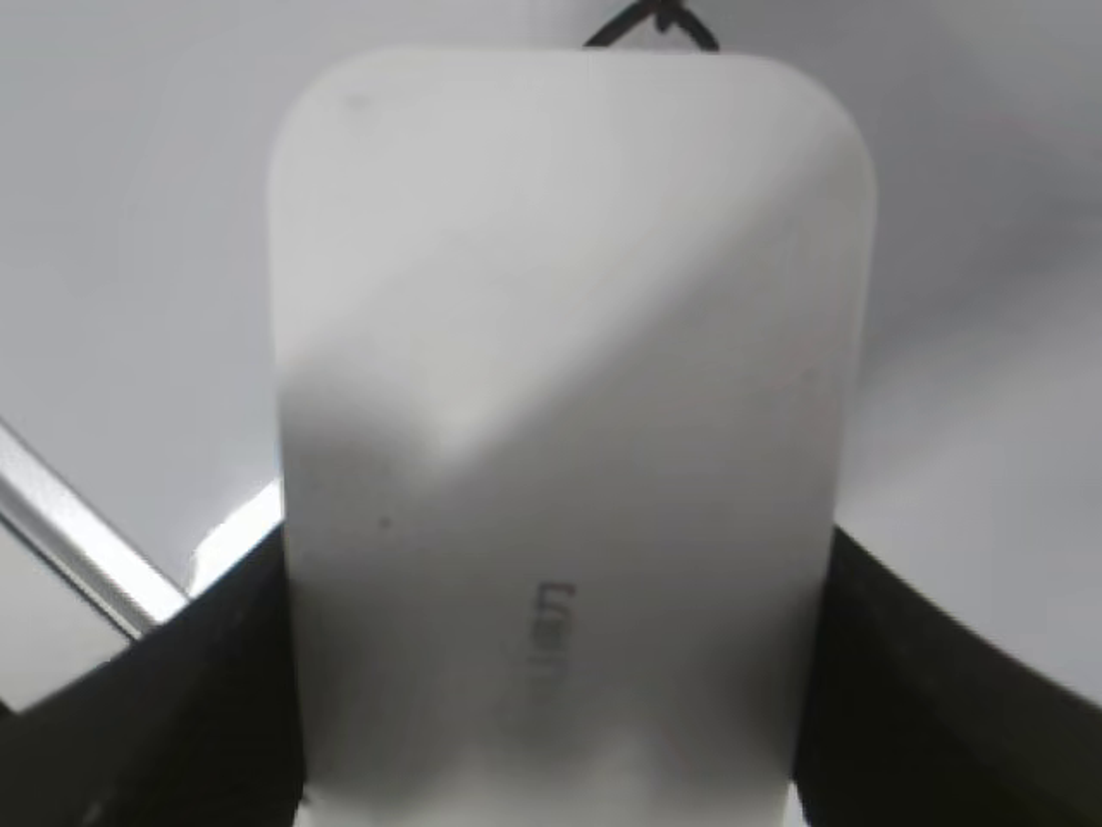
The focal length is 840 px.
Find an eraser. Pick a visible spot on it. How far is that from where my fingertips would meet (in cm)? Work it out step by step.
Where the fingertips would meet: at (546, 559), depth ≈ 12.1 cm
Eraser: at (569, 416), depth ≈ 8.6 cm
Forward = object depth - fingertip depth = 8.6 - 12.1 = -3.5 cm
Right of the fingertips ≈ 0.3 cm
Down from the fingertips ≈ -2.2 cm
Total distance = √(forward² + right² + down²) = √((-3.5)² + 0.3² + (-2.2)²) = 4.1 cm
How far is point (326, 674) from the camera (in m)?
0.095
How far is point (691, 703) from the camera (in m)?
0.095
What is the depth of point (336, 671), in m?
0.094
